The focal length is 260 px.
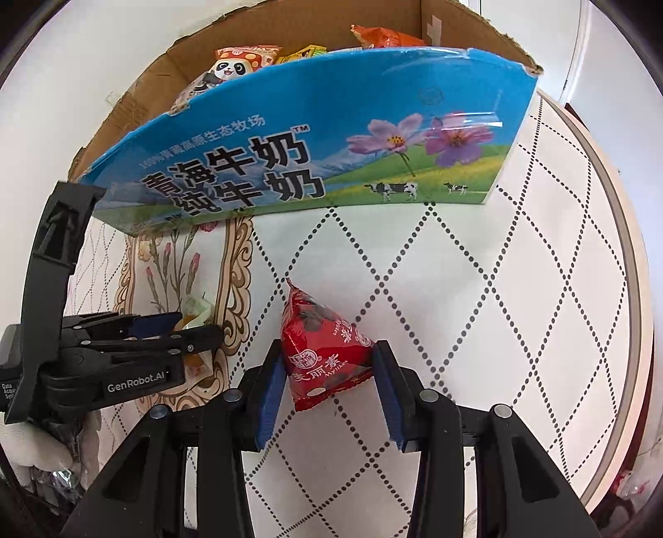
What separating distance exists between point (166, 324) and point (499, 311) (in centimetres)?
25.2

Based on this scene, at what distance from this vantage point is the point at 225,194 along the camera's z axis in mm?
156

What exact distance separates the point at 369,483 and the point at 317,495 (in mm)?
41

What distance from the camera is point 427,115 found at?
86 millimetres

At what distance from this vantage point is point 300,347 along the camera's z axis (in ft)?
0.329

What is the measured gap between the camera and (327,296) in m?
0.159

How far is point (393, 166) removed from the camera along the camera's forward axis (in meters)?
0.125

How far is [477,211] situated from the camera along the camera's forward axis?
0.149 m

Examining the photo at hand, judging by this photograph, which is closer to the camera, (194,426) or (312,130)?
(194,426)

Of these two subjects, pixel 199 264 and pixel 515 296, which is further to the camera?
pixel 199 264

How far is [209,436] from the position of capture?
0.053 m

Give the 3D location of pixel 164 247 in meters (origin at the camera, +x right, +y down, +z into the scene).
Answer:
(-0.172, -0.036, 0.224)

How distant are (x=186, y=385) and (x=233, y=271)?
0.374 ft

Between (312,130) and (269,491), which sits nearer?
(312,130)

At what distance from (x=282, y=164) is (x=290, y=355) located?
9.8 cm

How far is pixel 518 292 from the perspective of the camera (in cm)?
12.8

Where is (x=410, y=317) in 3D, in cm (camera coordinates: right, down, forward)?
(4.7, 2.1, 14.2)
